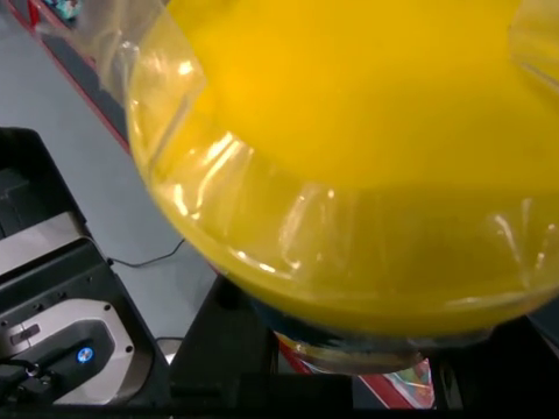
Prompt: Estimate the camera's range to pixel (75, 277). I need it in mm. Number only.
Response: 494

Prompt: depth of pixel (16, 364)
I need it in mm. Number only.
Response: 438

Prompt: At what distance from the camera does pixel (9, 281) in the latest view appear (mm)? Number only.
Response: 475

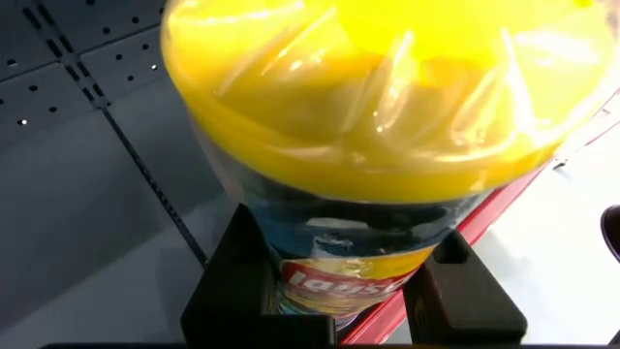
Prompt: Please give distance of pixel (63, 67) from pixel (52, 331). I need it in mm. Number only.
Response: 204

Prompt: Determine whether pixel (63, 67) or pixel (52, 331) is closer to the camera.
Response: pixel (52, 331)

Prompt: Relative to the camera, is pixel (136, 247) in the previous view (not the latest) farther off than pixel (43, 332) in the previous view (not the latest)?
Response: yes

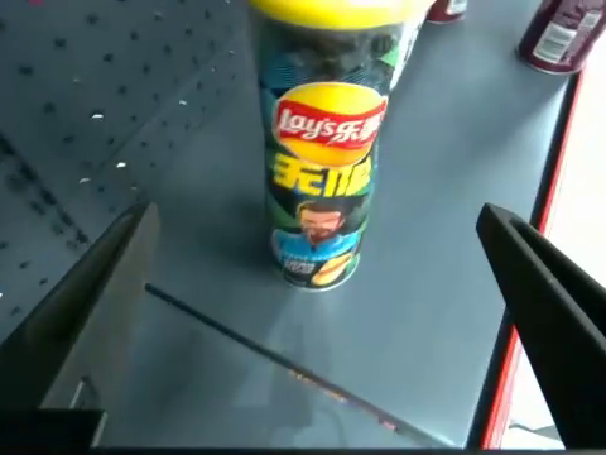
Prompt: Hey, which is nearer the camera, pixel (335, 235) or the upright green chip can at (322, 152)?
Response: upright green chip can at (322, 152)

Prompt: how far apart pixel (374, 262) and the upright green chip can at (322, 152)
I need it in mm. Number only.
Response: 150

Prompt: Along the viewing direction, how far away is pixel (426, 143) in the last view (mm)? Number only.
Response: 375

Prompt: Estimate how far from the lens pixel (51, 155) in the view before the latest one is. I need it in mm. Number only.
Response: 267

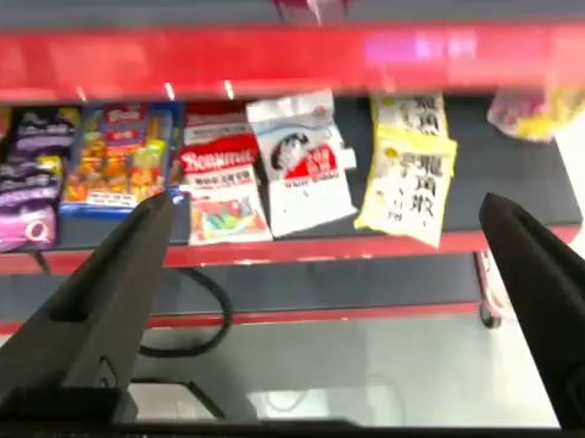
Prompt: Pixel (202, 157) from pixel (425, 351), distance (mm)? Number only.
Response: 776

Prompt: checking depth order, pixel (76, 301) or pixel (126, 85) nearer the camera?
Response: pixel (76, 301)

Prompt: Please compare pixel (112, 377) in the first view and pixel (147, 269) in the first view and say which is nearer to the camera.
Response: pixel (112, 377) in the first view

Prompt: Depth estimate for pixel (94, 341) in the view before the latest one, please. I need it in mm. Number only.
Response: 81

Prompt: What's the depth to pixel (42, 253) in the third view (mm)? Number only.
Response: 269

